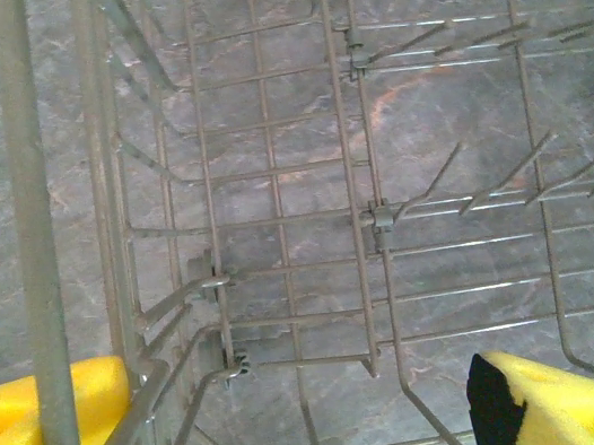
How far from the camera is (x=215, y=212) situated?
0.302m

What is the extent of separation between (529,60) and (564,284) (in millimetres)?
166

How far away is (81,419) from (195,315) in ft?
0.754

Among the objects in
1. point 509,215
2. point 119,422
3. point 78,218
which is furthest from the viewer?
point 509,215

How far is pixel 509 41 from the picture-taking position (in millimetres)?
321

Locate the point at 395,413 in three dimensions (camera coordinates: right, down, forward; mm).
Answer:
(68, 131, 306)

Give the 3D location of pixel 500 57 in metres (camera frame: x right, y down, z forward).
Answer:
(0.150, -0.122, 0.321)

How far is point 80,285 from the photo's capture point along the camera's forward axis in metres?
0.294

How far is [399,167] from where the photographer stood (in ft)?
1.025

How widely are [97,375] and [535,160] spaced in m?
0.325

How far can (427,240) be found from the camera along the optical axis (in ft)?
1.025

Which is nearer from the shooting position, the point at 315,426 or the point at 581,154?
the point at 315,426

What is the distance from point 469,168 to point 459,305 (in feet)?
0.319

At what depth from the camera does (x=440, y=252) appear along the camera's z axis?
0.313 m

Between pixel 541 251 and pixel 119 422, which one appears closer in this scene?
pixel 119 422

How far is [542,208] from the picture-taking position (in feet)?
1.048

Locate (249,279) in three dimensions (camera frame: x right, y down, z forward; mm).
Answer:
(-32, 38, 303)

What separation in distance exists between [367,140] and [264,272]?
114 millimetres

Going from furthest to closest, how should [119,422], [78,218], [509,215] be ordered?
1. [509,215]
2. [78,218]
3. [119,422]

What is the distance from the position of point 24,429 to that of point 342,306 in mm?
254

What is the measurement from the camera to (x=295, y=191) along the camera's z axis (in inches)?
12.07

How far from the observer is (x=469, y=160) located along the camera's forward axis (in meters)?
0.316

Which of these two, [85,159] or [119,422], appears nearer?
[119,422]
